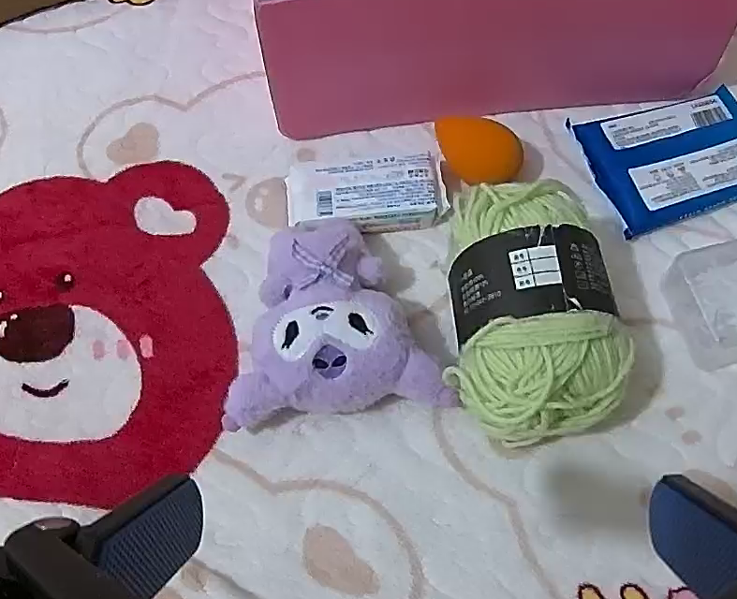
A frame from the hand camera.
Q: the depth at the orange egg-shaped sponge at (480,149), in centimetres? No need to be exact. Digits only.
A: 37
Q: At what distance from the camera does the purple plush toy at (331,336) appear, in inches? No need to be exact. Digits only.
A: 12
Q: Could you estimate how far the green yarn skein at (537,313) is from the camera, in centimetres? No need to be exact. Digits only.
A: 28
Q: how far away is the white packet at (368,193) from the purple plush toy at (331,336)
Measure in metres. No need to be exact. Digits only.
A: 0.09
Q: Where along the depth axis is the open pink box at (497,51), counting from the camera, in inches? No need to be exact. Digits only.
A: 14
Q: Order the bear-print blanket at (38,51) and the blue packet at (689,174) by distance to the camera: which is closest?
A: blue packet
